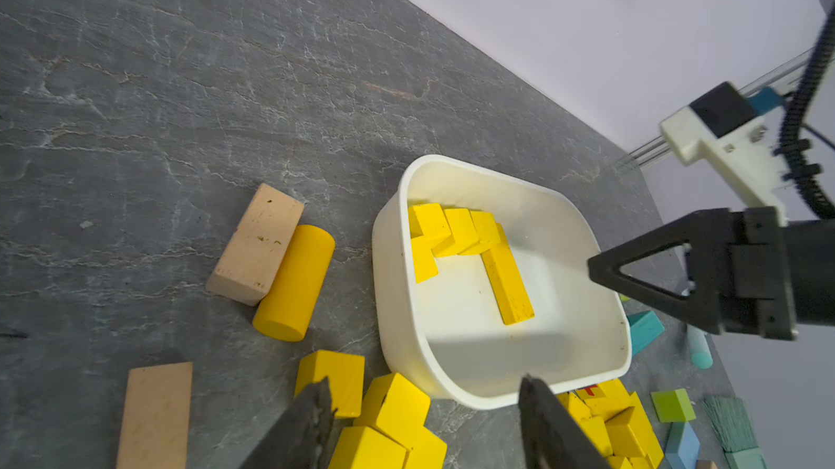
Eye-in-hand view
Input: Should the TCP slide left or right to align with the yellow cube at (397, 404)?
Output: left
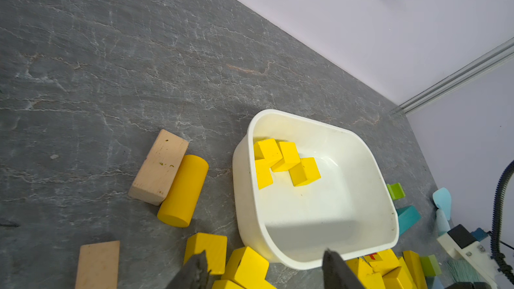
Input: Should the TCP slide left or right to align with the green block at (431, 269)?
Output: right
